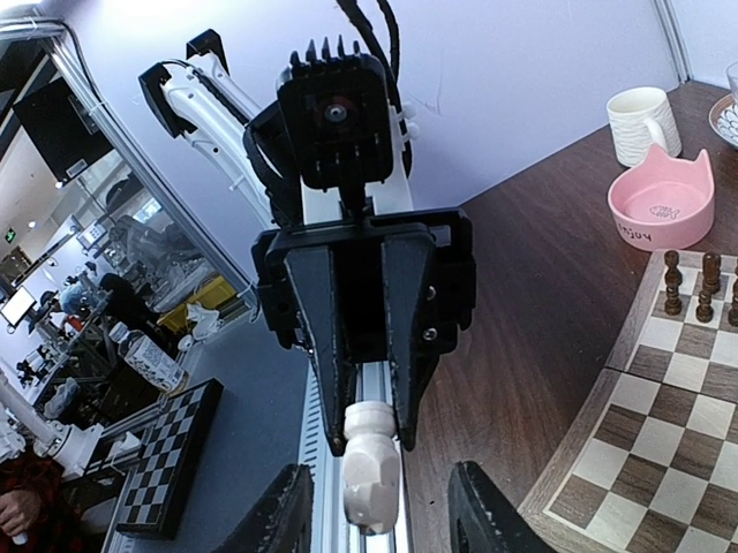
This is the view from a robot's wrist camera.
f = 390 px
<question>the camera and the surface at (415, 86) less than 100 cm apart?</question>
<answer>Yes</answer>
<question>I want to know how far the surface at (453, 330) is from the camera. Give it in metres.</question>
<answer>Around 0.186 m.</answer>
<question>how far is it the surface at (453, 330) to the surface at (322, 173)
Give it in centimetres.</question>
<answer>approx 9.7 cm</answer>
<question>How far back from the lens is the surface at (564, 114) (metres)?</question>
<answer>Somewhere near 0.616 m.</answer>
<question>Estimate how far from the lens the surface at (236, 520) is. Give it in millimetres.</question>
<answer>That's 373 mm.</answer>
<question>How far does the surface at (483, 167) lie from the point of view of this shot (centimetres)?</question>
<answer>That's 66.9 cm.</answer>
